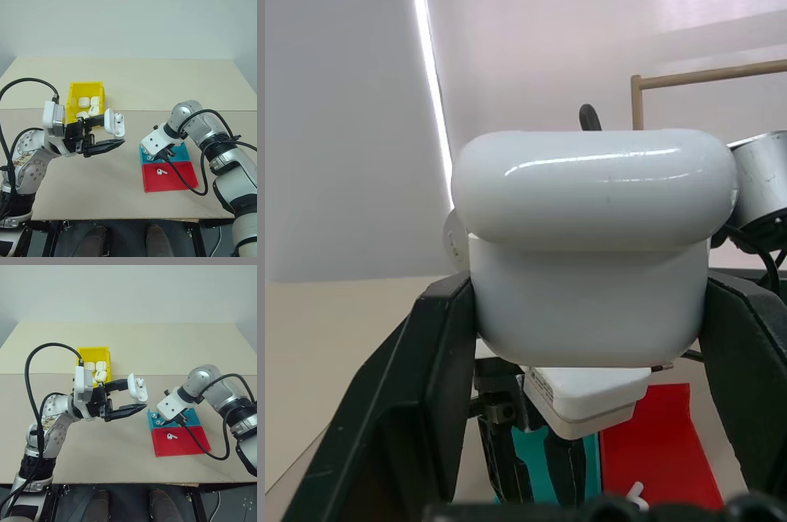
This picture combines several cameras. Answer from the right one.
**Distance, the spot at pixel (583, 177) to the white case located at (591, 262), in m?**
0.019 m.

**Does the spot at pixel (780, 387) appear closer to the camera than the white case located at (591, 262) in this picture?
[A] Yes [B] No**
A

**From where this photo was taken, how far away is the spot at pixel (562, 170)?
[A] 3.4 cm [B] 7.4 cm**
B

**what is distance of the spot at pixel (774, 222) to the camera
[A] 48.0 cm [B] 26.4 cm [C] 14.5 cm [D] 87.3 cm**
B

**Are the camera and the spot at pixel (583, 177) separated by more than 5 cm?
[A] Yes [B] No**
A

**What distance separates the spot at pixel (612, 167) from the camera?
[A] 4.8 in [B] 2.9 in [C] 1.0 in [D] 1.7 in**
B

